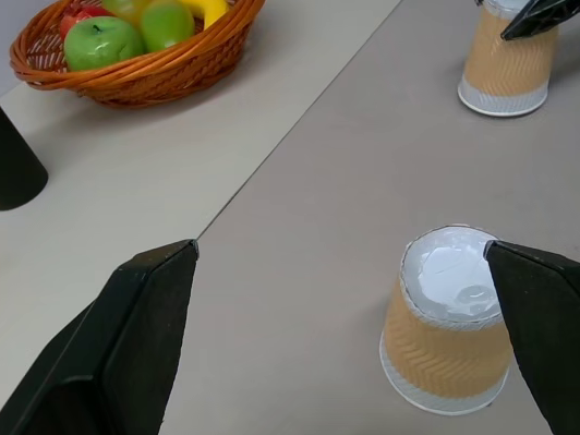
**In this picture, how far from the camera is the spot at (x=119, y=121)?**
The camera is 18 inches from the spot at (x=119, y=121).

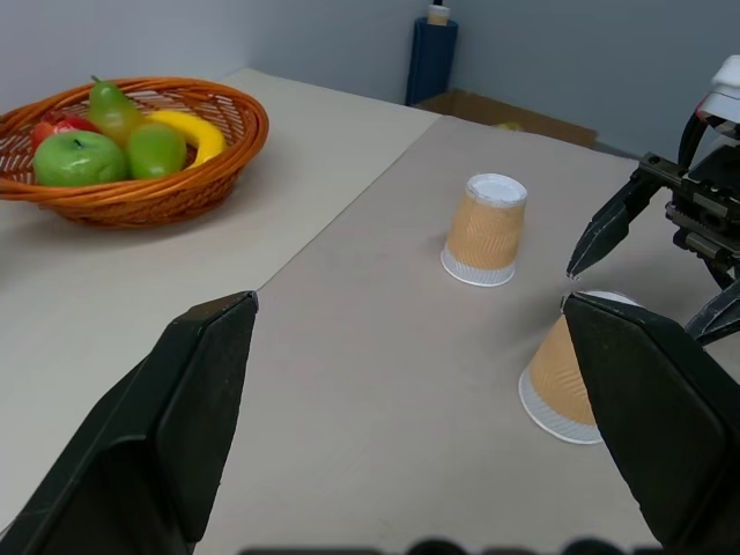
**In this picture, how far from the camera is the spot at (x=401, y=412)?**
The camera is 12 inches from the spot at (x=401, y=412).

